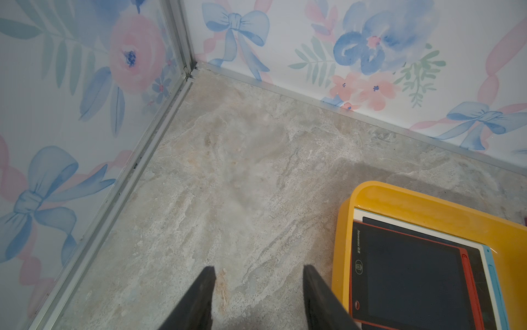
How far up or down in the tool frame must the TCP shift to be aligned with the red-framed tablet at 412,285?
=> Down: 8.9 inches.
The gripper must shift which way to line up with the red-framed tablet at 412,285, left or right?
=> Right.
